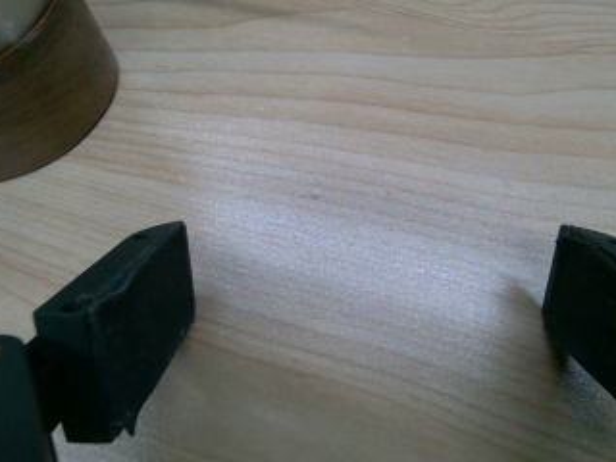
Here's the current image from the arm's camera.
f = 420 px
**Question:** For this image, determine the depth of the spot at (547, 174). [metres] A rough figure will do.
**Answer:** 0.11 m

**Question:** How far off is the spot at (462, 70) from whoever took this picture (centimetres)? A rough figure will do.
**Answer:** 13 cm

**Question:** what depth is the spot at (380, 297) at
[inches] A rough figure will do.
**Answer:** 4 in

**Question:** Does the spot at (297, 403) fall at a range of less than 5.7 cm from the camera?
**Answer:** no

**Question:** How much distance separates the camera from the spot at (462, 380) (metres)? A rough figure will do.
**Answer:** 0.09 m

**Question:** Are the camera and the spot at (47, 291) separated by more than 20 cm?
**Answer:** no

